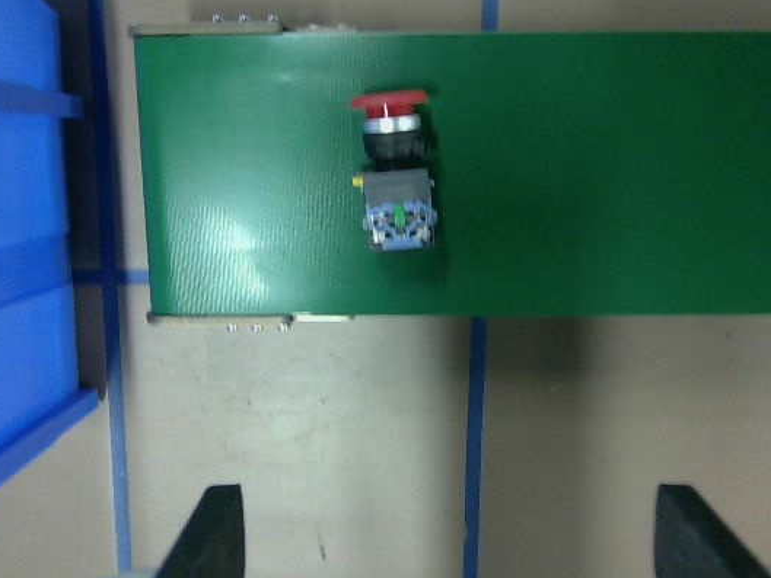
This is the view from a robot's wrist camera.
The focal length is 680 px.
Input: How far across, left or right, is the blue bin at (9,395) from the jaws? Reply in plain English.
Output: 22.8 centimetres left to line up with the blue bin at (9,395).
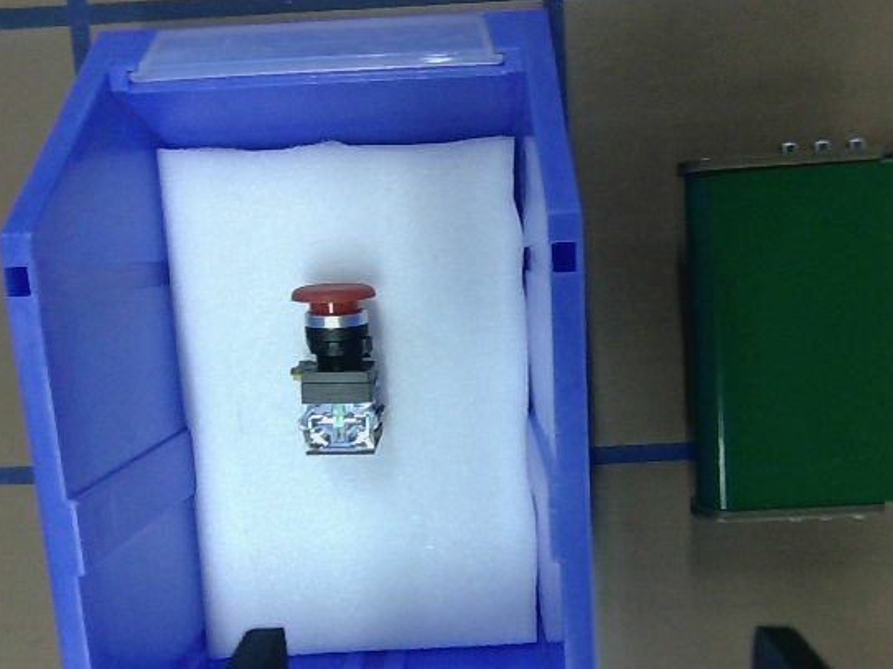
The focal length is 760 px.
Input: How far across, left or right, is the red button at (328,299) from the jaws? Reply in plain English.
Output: 7.5 centimetres left to line up with the red button at (328,299).
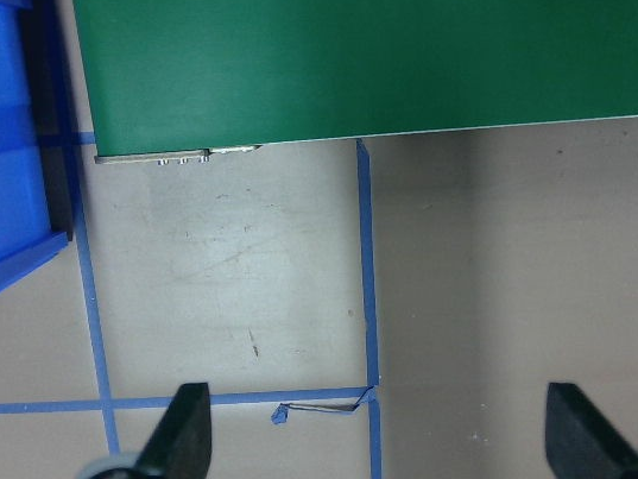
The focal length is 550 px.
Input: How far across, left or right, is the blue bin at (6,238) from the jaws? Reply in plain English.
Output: 25.5 centimetres left to line up with the blue bin at (6,238).
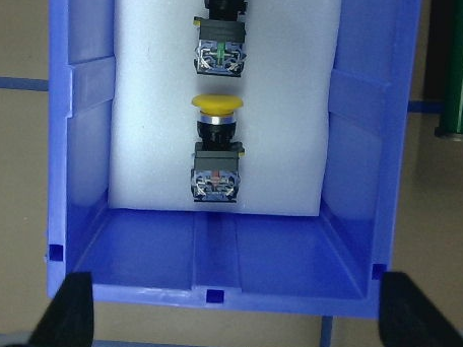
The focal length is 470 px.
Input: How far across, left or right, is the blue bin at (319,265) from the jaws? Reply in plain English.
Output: 6.5 centimetres right to line up with the blue bin at (319,265).
